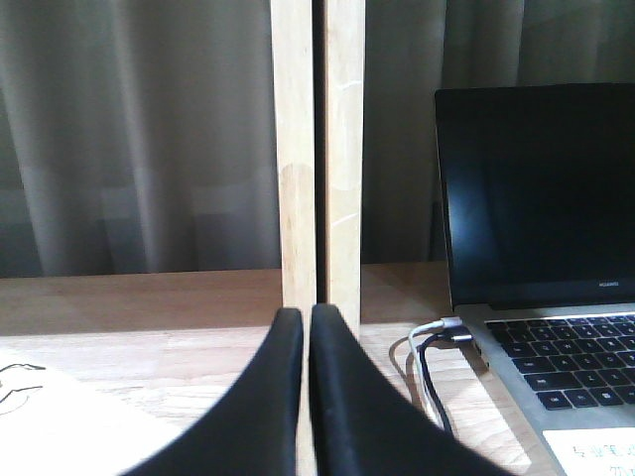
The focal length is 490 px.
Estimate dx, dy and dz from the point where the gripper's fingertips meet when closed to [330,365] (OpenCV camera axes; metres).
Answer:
(0.004, -0.003, -0.032)

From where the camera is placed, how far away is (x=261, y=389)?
0.265 ft

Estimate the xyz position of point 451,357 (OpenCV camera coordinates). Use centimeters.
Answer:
(12.2, 11.9, 41.8)

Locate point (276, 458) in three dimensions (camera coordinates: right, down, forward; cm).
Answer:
(-0.4, 3.0, 6.1)

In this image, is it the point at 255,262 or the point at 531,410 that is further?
the point at 255,262

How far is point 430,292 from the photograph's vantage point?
526 mm

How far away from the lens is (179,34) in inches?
22.42

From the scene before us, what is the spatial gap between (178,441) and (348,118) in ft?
0.626

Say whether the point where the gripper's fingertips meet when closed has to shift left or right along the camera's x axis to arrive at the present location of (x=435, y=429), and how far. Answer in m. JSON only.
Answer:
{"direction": "right", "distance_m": 0.018}

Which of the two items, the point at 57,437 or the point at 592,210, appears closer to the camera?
the point at 57,437

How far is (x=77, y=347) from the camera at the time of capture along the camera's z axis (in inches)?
17.72

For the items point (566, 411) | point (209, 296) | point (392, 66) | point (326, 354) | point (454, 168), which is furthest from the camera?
point (392, 66)

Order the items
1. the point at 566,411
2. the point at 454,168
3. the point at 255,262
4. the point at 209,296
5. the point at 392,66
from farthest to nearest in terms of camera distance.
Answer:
the point at 255,262 → the point at 392,66 → the point at 209,296 → the point at 454,168 → the point at 566,411

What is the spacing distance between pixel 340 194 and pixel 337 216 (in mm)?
12

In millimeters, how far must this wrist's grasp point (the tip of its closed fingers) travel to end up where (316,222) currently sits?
141

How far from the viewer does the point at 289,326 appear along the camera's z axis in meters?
0.104

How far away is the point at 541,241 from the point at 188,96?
16.59 inches

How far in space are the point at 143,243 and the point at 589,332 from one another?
50.9cm

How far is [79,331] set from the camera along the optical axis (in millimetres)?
475

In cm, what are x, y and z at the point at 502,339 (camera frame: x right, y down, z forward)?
(16.4, 10.3, 41.6)

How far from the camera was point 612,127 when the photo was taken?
49.5cm

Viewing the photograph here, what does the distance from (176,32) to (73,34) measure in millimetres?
114

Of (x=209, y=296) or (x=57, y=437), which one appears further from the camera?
(x=209, y=296)

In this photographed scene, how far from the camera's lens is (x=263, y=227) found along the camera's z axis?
645 mm

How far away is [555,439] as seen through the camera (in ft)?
1.047

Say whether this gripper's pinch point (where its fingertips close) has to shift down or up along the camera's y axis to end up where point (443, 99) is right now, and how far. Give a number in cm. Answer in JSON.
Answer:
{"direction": "up", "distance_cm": 14.8}
